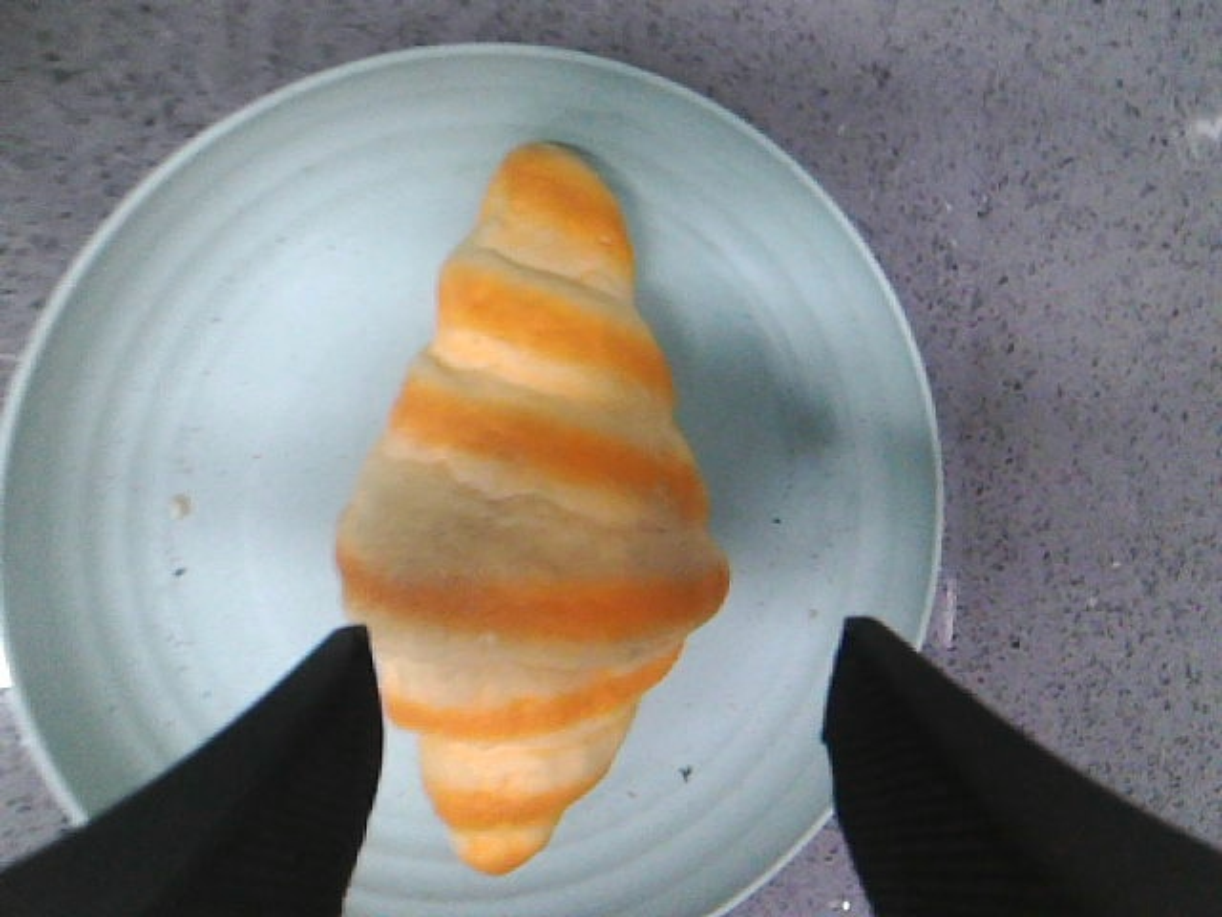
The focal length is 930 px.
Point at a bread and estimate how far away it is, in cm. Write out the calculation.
Position in the image: (531, 564)
Opposite edges: (338, 561), (691, 456)
Apparent size = √((691 − 338)² + (561 − 456)²) = 368 px
Real size ≈ 7.6 cm
Distance = focal length × real size / apparent size = 930 × 7.6 / 368 = 19.2 cm
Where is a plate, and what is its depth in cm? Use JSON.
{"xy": [222, 344], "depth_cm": 20.1}
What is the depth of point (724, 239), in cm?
22.7
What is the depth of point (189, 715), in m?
0.203
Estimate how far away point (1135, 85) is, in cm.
27.2
